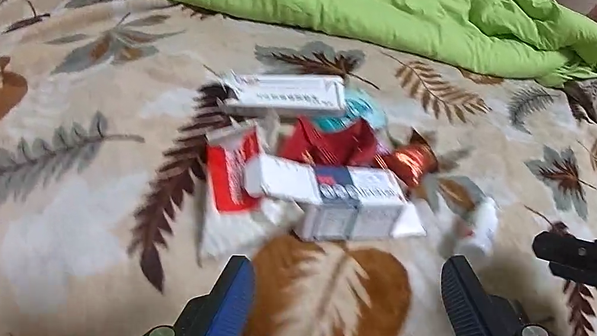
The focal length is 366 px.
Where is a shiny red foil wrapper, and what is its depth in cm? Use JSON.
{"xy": [410, 161], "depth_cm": 32.1}
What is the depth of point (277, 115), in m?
0.321
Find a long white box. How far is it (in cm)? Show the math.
Pixel: (285, 97)
Opposite edges: (228, 96), (346, 96)
Span in the image = 346 - 228 = 118 px
Physical span: about 11.0 cm
Distance = focal length * physical span / span in the image = 366 * 11.0 / 118 = 34.1 cm
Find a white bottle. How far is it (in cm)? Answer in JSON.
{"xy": [481, 233], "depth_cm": 28.2}
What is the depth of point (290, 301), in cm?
21.7
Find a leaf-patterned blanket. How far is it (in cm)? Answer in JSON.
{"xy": [54, 235], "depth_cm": 18.0}
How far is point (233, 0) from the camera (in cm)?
44.8
